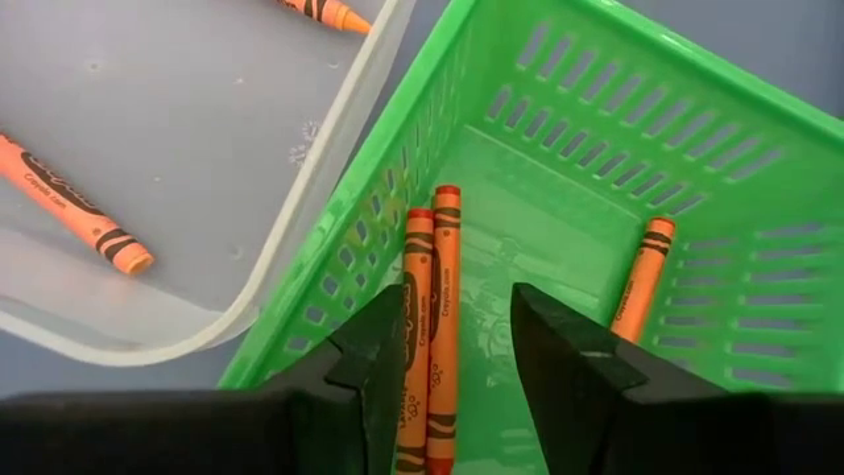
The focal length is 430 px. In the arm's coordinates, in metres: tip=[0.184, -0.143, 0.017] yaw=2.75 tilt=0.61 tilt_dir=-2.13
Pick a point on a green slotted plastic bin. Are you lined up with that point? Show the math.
Green slotted plastic bin: at (633, 198)
Going straight down, the gripper lands at: (455, 314)
Error right in the image ≈ 0.066 m
Error up in the image ≈ 0.040 m
Image right, in the arm's axes = (cos(yaw), sin(yaw)) = (cos(2.75), sin(2.75)) = (-0.924, 0.382)
Image up, in the arm's axes = (-sin(yaw), cos(yaw)) = (-0.382, -0.924)
Move = error right · image right + error up · image up = 0.066 · (-0.924, 0.382) + 0.040 · (-0.382, -0.924) = (-0.076, -0.012) m
New position = tip + move = (0.184, -0.143) + (-0.076, -0.012) = (0.108, -0.155) m
Length of the move = √((-0.076)² + (-0.012)²) = 0.077 m
Lined up (within 0.02 m)? 0.077 ≥ 0.02, so no
